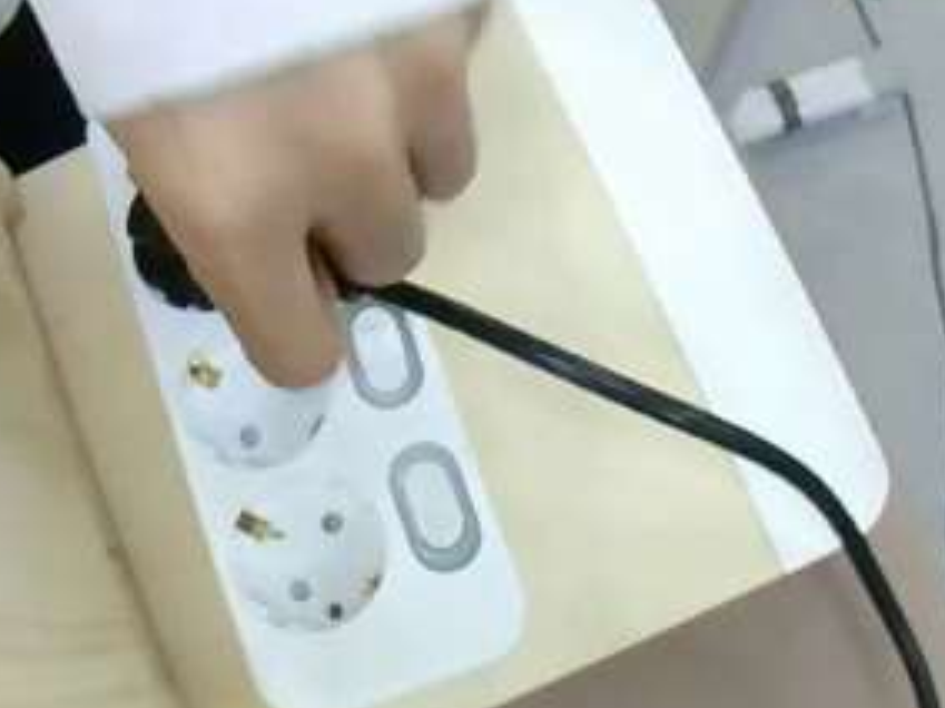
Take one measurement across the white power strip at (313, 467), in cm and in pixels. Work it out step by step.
Actual span ≈ 7.0 cm
Endpoints: (194, 507), (460, 418)
Apparent span = √((460 - 194)² + (507 - 418)²) = 280 px
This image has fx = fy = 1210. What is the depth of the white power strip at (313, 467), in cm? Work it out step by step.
Depth = focal length × actual span / apparent span = 1210 × 7.0 / 280 = 30.2 cm
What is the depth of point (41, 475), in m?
0.28
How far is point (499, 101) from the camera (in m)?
0.34
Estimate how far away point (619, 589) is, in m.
0.33
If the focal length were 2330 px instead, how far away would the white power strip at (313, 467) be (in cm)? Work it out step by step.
Depth = focal length × actual span / apparent span = 2330 × 7.0 / 280 = 58.2 cm
